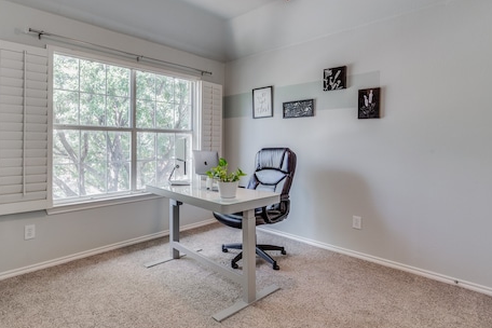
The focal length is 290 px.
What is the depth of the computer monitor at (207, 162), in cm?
285.5
